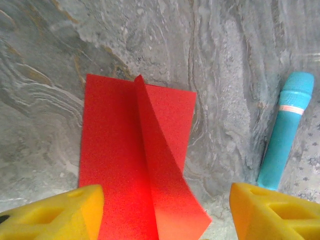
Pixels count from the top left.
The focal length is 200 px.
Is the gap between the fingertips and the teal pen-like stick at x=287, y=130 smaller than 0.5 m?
yes
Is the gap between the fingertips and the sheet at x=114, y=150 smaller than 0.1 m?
yes
